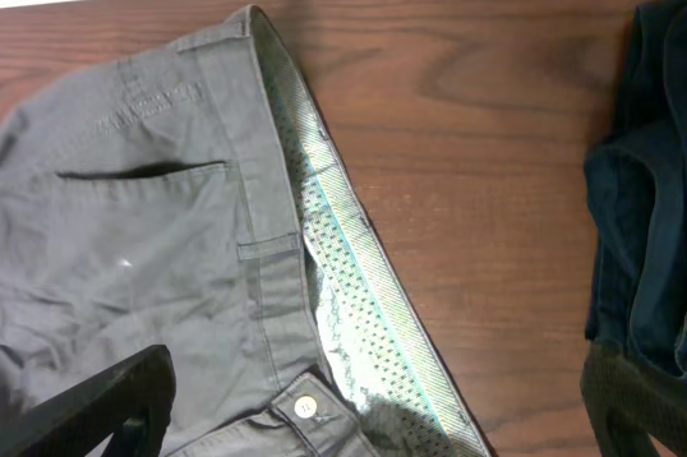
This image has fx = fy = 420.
Prompt: How far must the end effector travel sideways and vertically to aim directly at the navy garment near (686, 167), in inches?
Response: right 6 inches; up 0 inches

Prompt: Relative to my fingertips, how far to the side is the grey cloth near (138, 248), in inches?
Response: left 7 inches

Prompt: Would the gripper still be short of the grey cloth near (138, 248) after advancing 5.5 inches in the direction it points? Write 1 for yes and 0 for no.
Response: 1

Prompt: Give the along-axis distance from the fingertip plane to the navy garment. (in inches)
Response: approx. 5 inches

